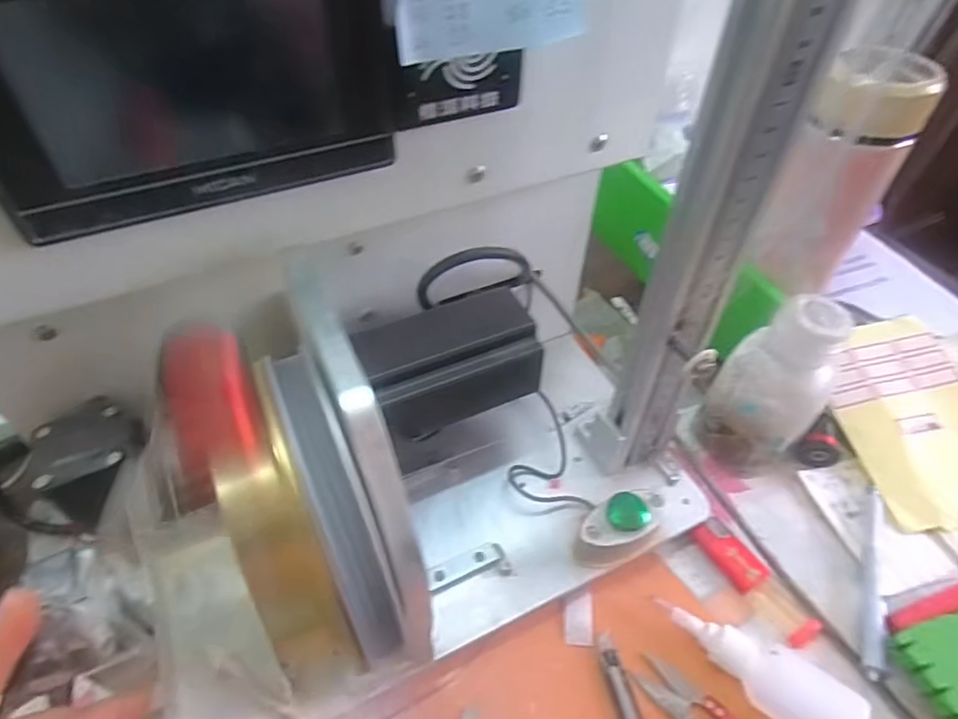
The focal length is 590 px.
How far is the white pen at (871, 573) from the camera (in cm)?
35.8
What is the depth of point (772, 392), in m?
0.359
